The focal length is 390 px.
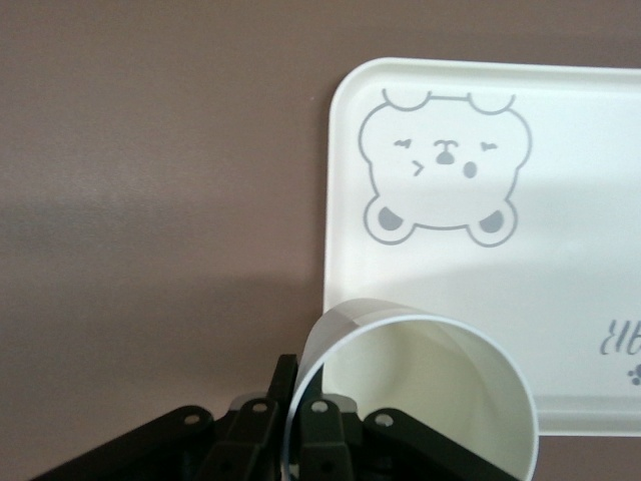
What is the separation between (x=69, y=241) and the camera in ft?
0.76

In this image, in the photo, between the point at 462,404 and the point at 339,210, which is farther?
the point at 339,210

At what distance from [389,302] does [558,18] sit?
0.19m

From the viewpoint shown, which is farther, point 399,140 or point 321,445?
point 399,140

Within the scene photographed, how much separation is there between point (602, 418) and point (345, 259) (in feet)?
0.65

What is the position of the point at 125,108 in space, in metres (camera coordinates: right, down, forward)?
(-0.115, -0.079, 0.223)

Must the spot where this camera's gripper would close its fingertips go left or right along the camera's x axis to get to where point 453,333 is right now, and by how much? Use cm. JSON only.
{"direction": "right", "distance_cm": 6.8}

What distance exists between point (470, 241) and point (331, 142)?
4.07 inches

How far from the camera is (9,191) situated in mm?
227

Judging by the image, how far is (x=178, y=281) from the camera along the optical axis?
0.24 meters

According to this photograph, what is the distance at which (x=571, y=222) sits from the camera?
0.24 m

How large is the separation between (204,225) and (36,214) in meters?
0.10

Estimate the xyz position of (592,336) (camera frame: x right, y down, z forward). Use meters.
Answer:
(0.172, 0.059, 0.247)

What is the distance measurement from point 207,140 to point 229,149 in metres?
0.01

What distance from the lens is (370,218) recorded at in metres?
0.23

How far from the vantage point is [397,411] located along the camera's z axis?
0.11 m

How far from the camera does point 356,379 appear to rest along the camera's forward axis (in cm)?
21.2

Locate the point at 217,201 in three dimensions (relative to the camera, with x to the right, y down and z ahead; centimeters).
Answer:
(-6.3, -2.6, 23.2)

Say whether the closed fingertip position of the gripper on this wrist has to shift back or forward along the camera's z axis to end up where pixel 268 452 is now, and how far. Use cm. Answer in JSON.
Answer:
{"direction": "back", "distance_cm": 6.4}

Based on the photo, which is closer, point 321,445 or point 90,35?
point 321,445

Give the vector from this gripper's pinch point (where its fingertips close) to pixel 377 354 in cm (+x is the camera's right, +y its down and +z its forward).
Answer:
(3.9, -0.3, 4.6)

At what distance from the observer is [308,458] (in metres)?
0.09

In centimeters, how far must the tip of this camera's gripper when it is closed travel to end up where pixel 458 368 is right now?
7.3

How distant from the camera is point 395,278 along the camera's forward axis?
0.24 m

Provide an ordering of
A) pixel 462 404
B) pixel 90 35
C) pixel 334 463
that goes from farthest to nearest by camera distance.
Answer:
pixel 90 35 → pixel 462 404 → pixel 334 463

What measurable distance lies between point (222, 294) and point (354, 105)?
137 millimetres

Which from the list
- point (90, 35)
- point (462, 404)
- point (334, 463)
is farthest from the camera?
point (90, 35)
